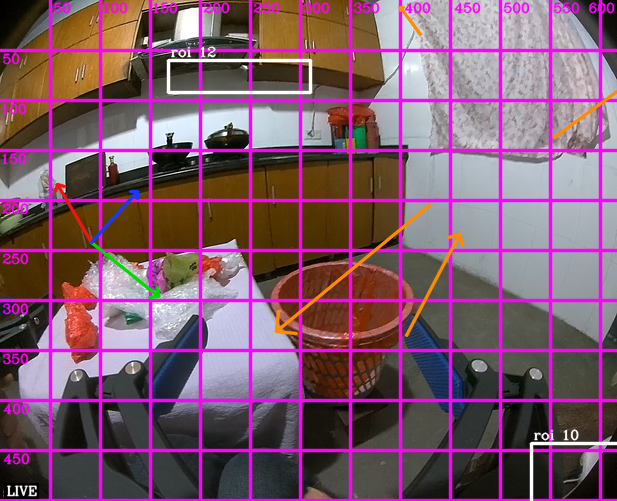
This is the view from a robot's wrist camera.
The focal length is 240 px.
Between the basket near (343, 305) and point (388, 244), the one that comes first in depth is the basket near (343, 305).
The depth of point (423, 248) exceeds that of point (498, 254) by 60 cm.
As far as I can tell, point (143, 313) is 33 cm from the camera.
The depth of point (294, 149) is 186 cm.
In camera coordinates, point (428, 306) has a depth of 113 cm.
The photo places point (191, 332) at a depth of 10 cm.
